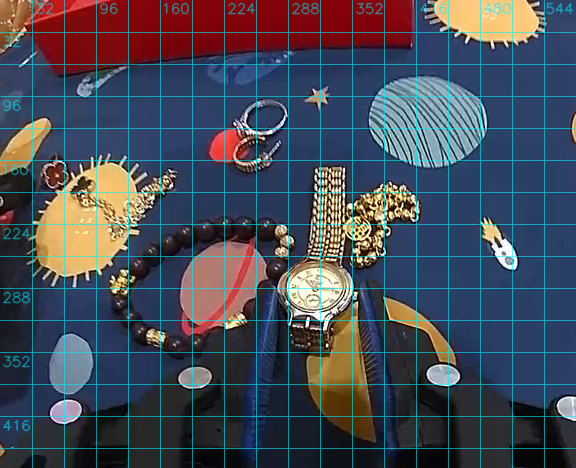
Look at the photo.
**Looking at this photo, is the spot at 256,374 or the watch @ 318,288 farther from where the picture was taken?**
The watch @ 318,288

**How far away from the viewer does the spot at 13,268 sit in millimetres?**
Around 184 millimetres

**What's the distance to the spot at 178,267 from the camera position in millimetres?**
Around 164 millimetres

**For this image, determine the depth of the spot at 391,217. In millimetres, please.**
Around 151 millimetres

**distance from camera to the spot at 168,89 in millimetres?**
Around 216 millimetres

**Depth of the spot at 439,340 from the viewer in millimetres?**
Around 127 millimetres

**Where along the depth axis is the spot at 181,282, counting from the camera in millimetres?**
Around 160 millimetres

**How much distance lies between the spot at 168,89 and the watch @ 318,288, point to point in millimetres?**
Around 148 millimetres

